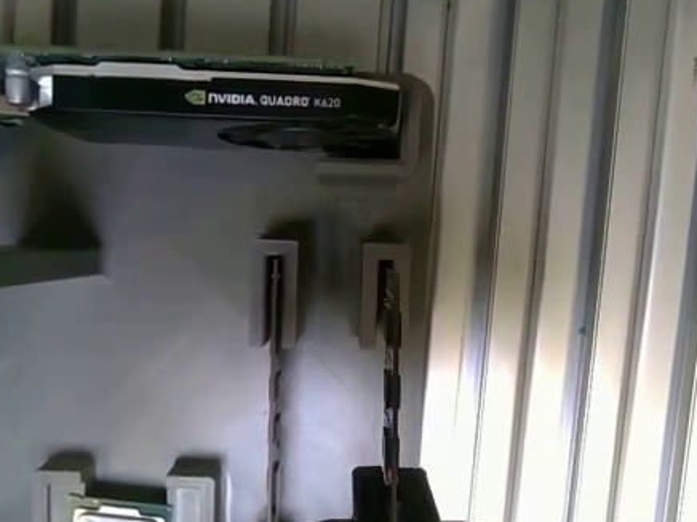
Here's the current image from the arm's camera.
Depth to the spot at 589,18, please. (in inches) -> 8.9 inches
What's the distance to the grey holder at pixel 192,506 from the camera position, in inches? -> 8.5 inches
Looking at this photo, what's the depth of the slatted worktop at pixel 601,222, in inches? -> 9.0 inches
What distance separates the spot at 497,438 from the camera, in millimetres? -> 232 millimetres
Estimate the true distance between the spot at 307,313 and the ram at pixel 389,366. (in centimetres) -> 3.7 centimetres
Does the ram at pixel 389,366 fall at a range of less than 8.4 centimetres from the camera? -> no
